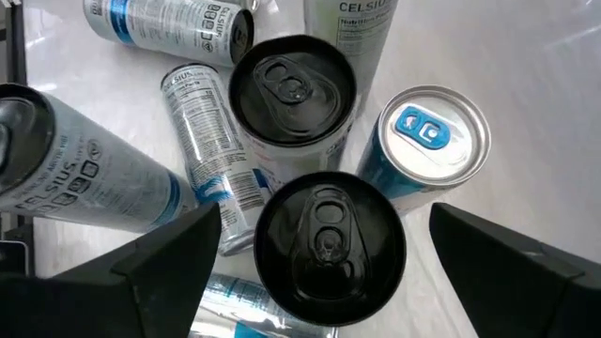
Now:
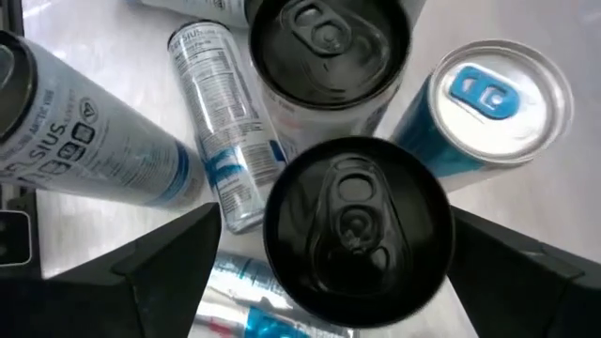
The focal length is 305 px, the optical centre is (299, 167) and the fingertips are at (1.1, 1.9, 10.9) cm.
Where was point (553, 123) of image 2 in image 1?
[479, 151]
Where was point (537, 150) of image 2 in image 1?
[468, 173]
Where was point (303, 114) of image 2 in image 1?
[274, 150]
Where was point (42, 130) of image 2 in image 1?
[57, 168]
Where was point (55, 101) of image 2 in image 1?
[69, 144]
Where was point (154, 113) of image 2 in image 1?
[147, 145]
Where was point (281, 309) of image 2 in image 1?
[264, 324]
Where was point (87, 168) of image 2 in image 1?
[91, 199]
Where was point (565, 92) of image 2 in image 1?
[485, 126]
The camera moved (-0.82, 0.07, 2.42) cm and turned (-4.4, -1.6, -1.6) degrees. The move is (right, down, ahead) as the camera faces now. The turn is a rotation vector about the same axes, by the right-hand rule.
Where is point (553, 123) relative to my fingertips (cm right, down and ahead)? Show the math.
Match in image 1: (479, 151)
Lens distortion: small
Without the rotation = (479, 151) rotated by (4.4, 1.6, 1.6) degrees = (493, 132)
Parallax in x = 493 − 553 = -60 px
Pixels from centre = 493 − 299 = 194 px
Depth = (focal length × move right − pixels from centre × move ahead) / parallax = (305 × (-0.82) − 194 × 2.42) / (-60) = (-250.1 − 469.48) / (-60) = -719.58 / (-60) = 12.0 cm
Right of the camera = (x − centre x) × depth / focal length = (553 − 299) × 12.0 / 305 = 10.0 cm
Down from the camera = (y − centre y) × depth / focal length = (123 − 167) × 12.0 / 305 = -1.7 cm
From the fingertips = (right, down, depth) − fingertips = (10.0, -1.7, 12.0) − (1.1, 1.9, 10.9) = (8.9, -3.6, 1.1) cm
Is that point where the fingertips would close? no
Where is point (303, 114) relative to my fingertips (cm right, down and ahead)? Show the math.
Match in image 1: (274, 150)
Lens distortion: small
Without the rotation = (274, 150) rotated by (4.4, 1.6, 1.6) degrees = (283, 126)
Parallax in x = 283 − 303 = -20 px
Pixels from centre = 283 − 299 = -16 px
Depth = (focal length × move right − pixels from centre × move ahead) / parallax = (305 × (-0.82) − (-16) × 2.42) / (-20) = (-250.1 − (-38.72)) / (-20) = -211.38 / (-20) = 10.6 cm
Right of the camera = (x − centre x) × depth / focal length = (303 − 299) × 10.6 / 305 = 0.1 cm
Down from the camera = (y − centre y) × depth / focal length = (114 − 167) × 10.6 / 305 = -1.8 cm
From the fingertips = (right, down, depth) − fingertips = (0.1, -1.8, 10.6) − (1.1, 1.9, 10.9) = (-1.0, -3.7, -0.3) cm
Is that point where the fingertips would close? no
